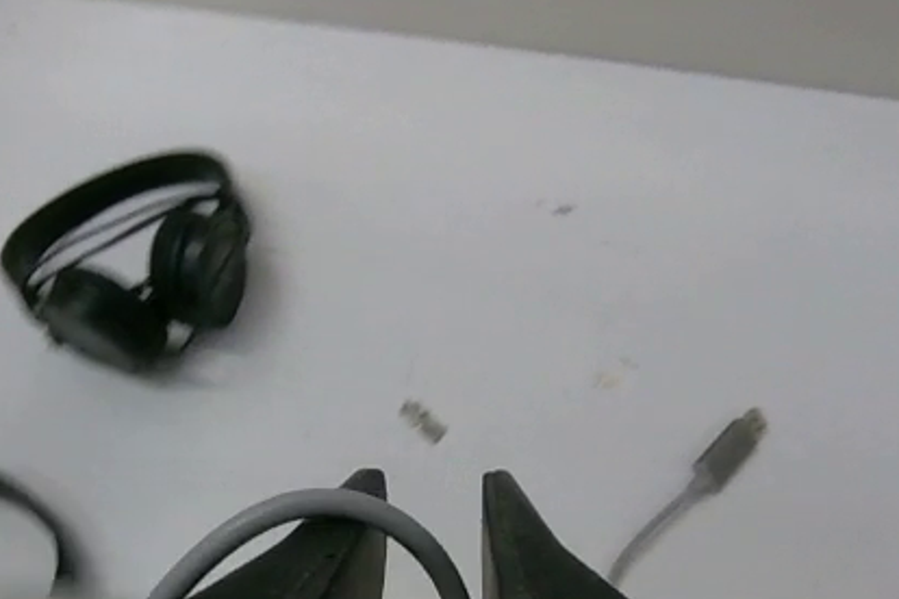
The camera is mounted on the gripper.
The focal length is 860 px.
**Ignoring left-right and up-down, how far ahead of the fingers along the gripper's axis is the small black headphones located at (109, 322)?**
The small black headphones located at (109, 322): 9.3 in.

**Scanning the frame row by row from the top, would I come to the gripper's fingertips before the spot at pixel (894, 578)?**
Yes.

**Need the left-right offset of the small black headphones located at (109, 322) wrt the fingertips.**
7.3 in left, approximately.

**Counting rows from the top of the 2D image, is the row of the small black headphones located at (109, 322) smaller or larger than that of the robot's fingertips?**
The row number is smaller for the small black headphones located at (109, 322).

